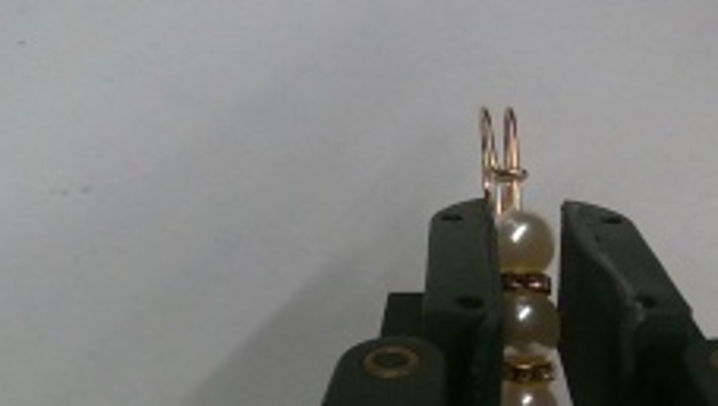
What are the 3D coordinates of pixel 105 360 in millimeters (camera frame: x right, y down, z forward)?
(-45, 28, 130)

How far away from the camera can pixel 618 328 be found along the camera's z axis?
3.07 inches

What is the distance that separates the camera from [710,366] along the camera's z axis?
0.067m

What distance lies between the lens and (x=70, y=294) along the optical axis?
13.4cm

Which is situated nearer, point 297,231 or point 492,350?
point 492,350

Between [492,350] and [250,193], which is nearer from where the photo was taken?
[492,350]

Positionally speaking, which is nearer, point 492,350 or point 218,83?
point 492,350

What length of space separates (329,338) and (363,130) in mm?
46

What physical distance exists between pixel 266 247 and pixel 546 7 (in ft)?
0.292

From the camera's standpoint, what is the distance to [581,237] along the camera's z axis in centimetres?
9.5

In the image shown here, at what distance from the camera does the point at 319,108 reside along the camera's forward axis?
152mm

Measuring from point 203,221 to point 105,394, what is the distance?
36 mm

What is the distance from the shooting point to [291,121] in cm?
15.0

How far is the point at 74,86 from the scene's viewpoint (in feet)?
0.498

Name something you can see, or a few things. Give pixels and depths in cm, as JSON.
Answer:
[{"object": "pearl pin", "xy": [521, 369], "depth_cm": 9.8}]

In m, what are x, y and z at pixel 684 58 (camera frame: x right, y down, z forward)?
(0.080, -0.036, 0.161)

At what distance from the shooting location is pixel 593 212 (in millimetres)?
104
